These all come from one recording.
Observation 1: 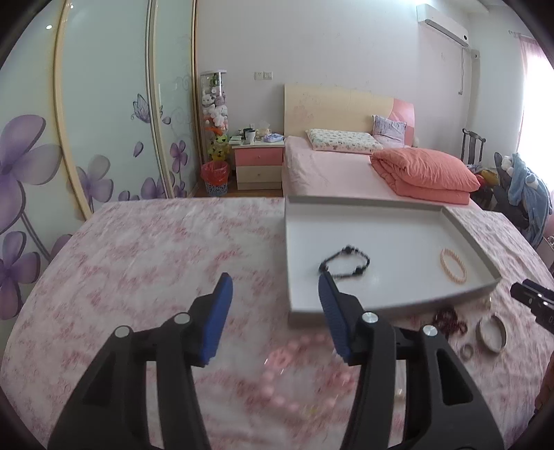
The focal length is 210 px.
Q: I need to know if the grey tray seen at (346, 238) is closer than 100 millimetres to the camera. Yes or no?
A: No.
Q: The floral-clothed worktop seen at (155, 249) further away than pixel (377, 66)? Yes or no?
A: No.
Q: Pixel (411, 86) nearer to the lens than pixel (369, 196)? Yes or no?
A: No.
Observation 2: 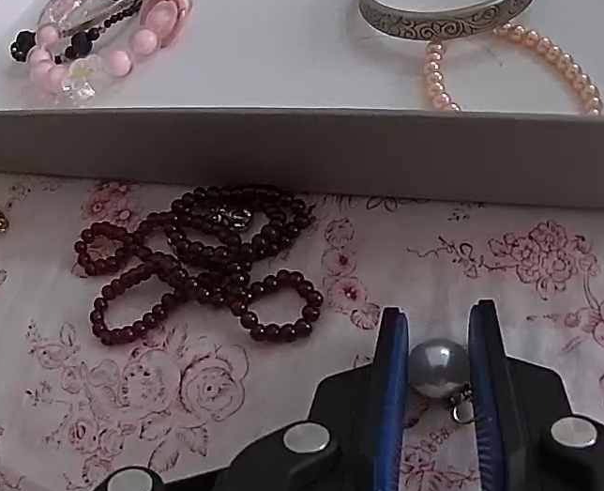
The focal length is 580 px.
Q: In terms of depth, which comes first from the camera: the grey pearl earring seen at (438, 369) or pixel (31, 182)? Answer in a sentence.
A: Comparing how far the grey pearl earring seen at (438, 369) and pixel (31, 182) are from the camera, the nearer is the grey pearl earring seen at (438, 369).
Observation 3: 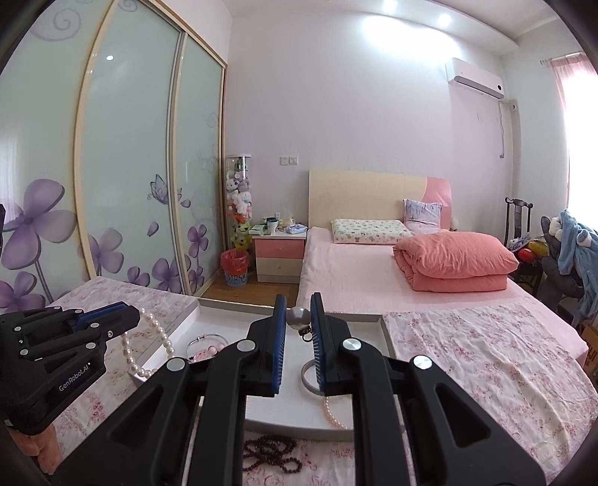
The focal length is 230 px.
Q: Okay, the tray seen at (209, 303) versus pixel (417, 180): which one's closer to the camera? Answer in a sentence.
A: Between the tray seen at (209, 303) and pixel (417, 180), the lens is nearest to the tray seen at (209, 303).
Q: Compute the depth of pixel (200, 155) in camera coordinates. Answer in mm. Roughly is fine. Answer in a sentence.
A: The z-distance from the camera to pixel (200, 155) is 1773 millimetres.
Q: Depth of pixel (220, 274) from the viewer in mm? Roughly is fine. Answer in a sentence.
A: Along the camera's viewing axis, pixel (220, 274) is 2256 millimetres out.
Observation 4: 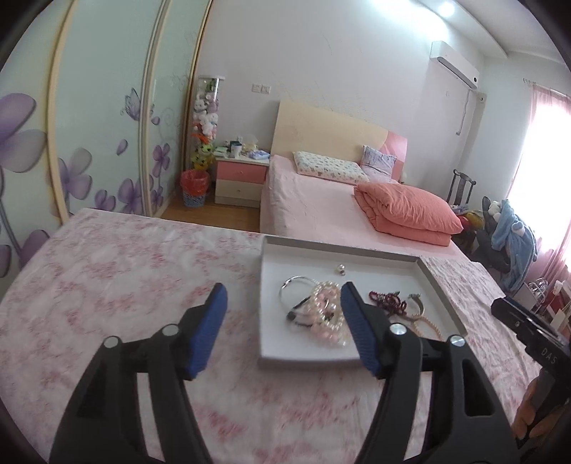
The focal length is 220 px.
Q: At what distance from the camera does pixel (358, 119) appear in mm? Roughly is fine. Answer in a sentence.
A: Pixel (358, 119) appears at a camera distance of 1965 millimetres.
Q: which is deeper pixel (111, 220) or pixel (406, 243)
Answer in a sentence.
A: In this photo, of pixel (111, 220) and pixel (406, 243), the more distant one is pixel (406, 243).
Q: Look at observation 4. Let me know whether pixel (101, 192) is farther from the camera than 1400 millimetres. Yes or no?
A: No.
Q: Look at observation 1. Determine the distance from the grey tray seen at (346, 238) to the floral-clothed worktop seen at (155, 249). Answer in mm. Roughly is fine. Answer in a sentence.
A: Going straight from the grey tray seen at (346, 238) to the floral-clothed worktop seen at (155, 249) covers 284 millimetres.
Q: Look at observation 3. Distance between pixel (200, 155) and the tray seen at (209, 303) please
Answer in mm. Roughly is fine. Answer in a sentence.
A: The estimated distance from the tray seen at (209, 303) to pixel (200, 155) is 1774 millimetres.
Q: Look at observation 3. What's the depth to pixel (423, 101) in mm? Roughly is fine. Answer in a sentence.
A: Pixel (423, 101) is at a depth of 1840 millimetres.
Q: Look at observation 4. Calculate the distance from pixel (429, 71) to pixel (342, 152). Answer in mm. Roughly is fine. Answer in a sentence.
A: From pixel (429, 71) to pixel (342, 152) it is 1656 millimetres.
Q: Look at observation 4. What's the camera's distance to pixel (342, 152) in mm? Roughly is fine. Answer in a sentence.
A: The distance from the camera to pixel (342, 152) is 2107 millimetres.
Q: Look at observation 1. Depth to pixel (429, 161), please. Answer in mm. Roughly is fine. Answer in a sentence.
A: The distance from the camera to pixel (429, 161) comes out to 1008 millimetres.
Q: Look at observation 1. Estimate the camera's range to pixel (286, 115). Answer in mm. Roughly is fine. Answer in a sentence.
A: The depth of pixel (286, 115) is 1891 millimetres.
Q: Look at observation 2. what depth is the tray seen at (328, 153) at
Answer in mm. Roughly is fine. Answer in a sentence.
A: The depth of the tray seen at (328, 153) is 141 millimetres.
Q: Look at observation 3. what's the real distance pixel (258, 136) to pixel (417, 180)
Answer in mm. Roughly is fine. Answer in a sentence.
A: The distance separating pixel (258, 136) and pixel (417, 180) is roughly 1643 millimetres.
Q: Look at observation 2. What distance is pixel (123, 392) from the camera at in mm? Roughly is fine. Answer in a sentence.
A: Pixel (123, 392) lies at roughly 143 millimetres from the camera.
